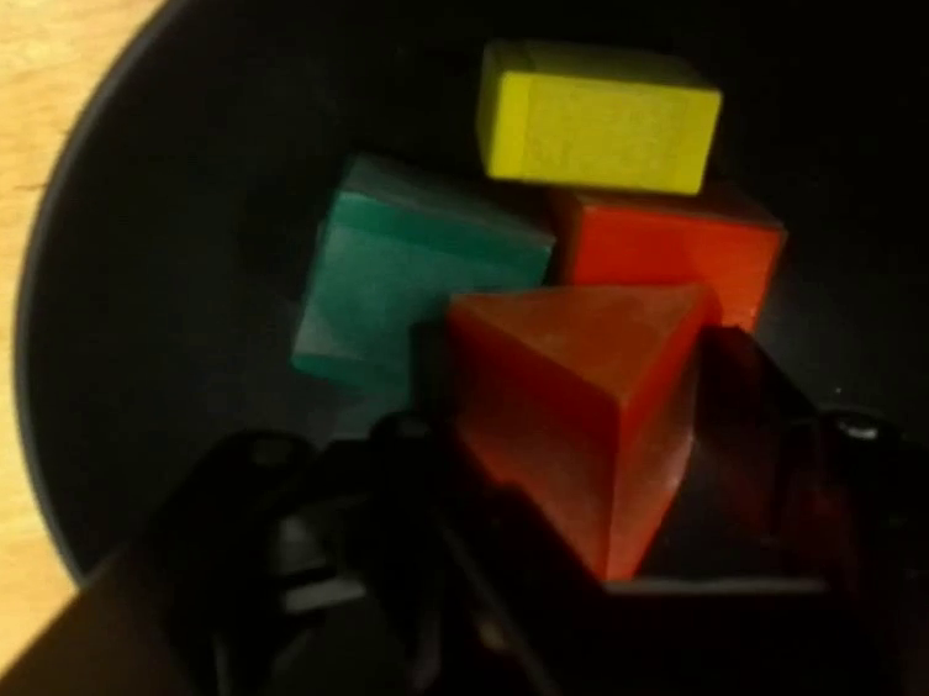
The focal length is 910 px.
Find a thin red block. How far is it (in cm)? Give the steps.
Location: (640, 240)
Endpoints: (555, 210), (774, 267)
Apparent span = √((774 − 555)² + (267 − 210)²) = 226 px
Real span ≈ 4.0 cm
Distance = focal length × real span / apparent span = 910 × 4.0 / 226 = 16.1 cm
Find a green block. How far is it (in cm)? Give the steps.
Location: (427, 240)
Endpoints: (379, 397), (458, 185)
Apparent span = √((458 − 379)² + (397 − 185)²) = 226 px
Real span ≈ 4.2 cm
Distance = focal length × real span / apparent span = 910 × 4.2 / 226 = 16.9 cm
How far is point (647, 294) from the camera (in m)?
0.158
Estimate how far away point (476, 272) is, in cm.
16.1
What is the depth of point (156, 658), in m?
0.083
